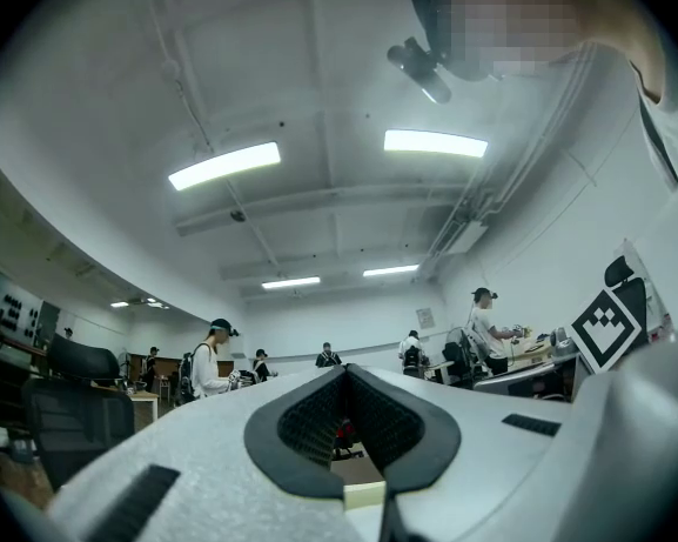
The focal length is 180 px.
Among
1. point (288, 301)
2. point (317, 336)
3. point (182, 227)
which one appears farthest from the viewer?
point (288, 301)

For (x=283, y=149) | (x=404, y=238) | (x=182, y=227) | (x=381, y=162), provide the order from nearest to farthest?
(x=283, y=149), (x=381, y=162), (x=182, y=227), (x=404, y=238)

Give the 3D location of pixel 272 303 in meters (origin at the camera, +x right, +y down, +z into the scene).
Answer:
(-1.910, 0.932, 4.824)

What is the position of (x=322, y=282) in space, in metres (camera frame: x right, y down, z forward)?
(-0.431, 0.308, 4.631)

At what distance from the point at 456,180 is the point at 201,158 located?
371.9 centimetres

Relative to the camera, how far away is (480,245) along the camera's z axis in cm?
316.3

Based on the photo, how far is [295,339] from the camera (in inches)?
172.51

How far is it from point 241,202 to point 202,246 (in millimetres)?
1448

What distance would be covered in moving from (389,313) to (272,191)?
3.951m

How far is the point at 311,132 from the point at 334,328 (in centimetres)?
415.2

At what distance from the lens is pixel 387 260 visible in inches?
154.78

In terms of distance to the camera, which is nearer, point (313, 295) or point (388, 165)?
point (388, 165)

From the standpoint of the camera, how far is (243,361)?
4.063 meters

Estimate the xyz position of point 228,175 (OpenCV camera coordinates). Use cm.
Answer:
(-161.2, -141.0, 219.6)

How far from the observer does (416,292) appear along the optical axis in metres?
4.817

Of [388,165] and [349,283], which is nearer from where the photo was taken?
[388,165]

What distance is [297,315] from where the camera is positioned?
465.4 cm

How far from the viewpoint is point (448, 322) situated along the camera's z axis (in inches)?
172.14

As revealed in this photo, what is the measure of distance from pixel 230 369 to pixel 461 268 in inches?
256.14

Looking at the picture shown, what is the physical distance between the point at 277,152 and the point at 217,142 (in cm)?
125.8

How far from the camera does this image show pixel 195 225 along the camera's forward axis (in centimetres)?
261.3

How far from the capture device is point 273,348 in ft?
14.018

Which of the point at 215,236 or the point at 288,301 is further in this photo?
the point at 288,301
